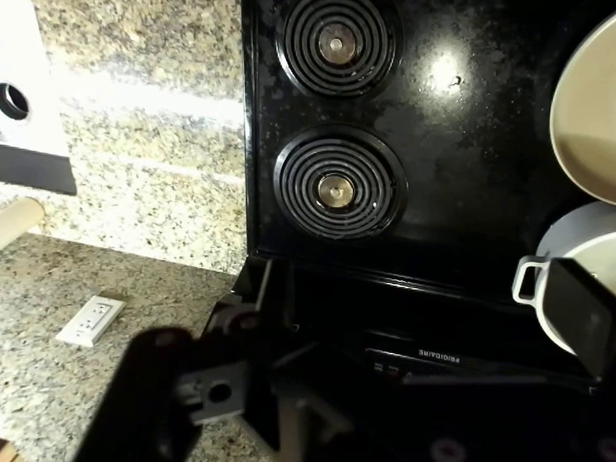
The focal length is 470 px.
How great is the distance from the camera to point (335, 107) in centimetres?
73.6

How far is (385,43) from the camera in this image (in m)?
0.663

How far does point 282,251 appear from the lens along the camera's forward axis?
35.38 inches

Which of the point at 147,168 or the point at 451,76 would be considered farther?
the point at 147,168

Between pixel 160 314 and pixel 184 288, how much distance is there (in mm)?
80

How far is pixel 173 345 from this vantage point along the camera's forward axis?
0.347ft

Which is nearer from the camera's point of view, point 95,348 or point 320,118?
point 320,118

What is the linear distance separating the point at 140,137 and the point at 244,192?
8.47 inches

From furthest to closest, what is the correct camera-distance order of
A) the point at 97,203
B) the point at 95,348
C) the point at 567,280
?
the point at 97,203
the point at 95,348
the point at 567,280

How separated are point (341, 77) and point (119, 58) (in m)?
0.395

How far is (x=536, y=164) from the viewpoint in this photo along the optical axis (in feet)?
2.353

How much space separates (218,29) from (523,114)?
0.488m

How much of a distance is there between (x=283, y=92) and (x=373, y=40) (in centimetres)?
15.9

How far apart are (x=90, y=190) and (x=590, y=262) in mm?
922

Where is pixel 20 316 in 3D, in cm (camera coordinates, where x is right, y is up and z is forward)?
(-51.2, -15.2, 87.4)

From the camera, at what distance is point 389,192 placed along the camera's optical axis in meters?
0.782

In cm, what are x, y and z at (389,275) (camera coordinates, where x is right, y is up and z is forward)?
(15.3, -8.3, 87.0)

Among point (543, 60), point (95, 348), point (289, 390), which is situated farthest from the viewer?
point (95, 348)

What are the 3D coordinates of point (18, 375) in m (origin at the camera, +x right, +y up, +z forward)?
(-0.458, -0.230, 0.776)

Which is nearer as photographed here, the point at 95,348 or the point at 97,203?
the point at 95,348

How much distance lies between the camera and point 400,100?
2.332 feet

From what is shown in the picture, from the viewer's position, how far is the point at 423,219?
2.647ft

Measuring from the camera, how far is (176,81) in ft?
2.685
